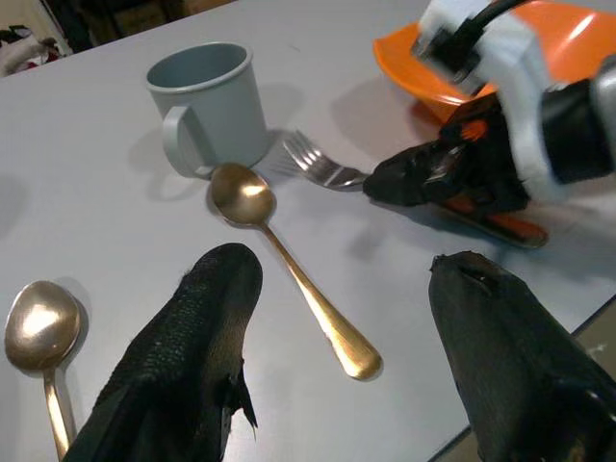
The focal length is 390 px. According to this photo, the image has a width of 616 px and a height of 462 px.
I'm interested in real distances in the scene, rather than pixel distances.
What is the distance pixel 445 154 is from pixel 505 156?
0.097ft

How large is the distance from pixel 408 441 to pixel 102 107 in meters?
0.46

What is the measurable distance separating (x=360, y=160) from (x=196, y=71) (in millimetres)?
154

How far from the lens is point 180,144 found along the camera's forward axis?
0.26m

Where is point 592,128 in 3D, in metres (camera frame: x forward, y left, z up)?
(0.159, -0.115, 0.043)

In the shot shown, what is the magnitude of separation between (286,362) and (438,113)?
0.717 feet

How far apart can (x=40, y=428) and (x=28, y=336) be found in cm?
5.1

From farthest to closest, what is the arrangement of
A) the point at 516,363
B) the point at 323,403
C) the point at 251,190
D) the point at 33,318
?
1. the point at 251,190
2. the point at 33,318
3. the point at 323,403
4. the point at 516,363

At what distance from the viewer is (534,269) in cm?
22.0

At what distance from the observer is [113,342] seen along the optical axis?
8.94 inches

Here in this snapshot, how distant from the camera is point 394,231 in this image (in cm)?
25.4

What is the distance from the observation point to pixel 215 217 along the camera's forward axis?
289 mm

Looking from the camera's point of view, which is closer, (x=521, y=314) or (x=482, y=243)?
(x=521, y=314)

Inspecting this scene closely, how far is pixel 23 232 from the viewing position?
0.31 meters

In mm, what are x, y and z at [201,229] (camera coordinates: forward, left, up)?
(282, 79, 2)

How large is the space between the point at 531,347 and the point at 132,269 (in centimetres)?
25.5

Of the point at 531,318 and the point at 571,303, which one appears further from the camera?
the point at 571,303

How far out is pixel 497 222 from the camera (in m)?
0.24

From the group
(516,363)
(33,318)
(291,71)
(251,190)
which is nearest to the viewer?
(516,363)

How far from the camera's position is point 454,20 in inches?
5.99

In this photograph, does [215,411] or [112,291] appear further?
[112,291]

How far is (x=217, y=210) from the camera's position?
294 mm

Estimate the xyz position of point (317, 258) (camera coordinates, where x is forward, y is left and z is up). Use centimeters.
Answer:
(24.9, -0.3, -1.6)
